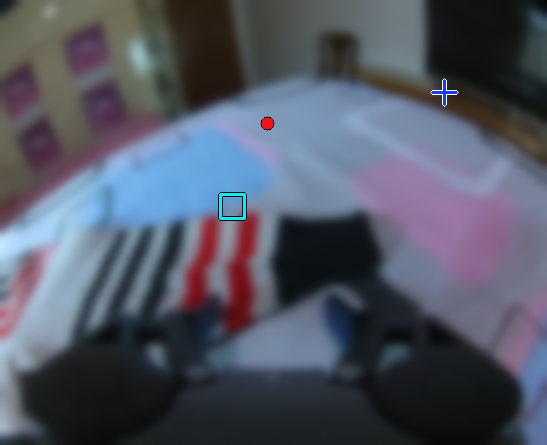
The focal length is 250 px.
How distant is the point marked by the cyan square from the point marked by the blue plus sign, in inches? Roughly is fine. 57 inches.
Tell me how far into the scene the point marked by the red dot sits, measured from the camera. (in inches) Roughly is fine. 16 inches.
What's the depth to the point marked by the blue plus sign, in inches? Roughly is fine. 39 inches.
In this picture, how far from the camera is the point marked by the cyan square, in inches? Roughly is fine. 10 inches.
